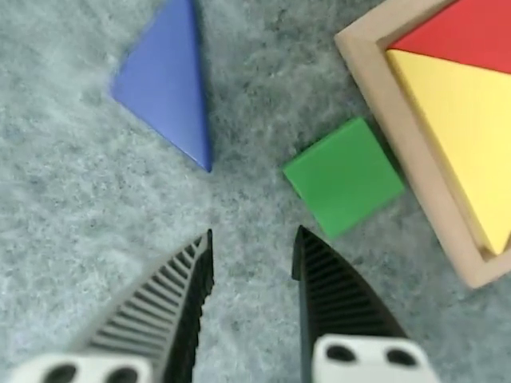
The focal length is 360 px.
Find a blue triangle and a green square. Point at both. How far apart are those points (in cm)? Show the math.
Blue triangle: pixel (168, 80), depth ≈ 13.0 cm
Green square: pixel (343, 176), depth ≈ 14.0 cm
Offset across the image ≈ 7.4 cm
Depth offset = 14.0 - 13.0 = 1.0 cm
Distance = √(offset across the image² + depth offset²) = √(7.4² + 1.0²) = 7.5 cm
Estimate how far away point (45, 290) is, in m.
0.162
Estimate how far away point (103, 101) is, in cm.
14.1
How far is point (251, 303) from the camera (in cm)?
16.5
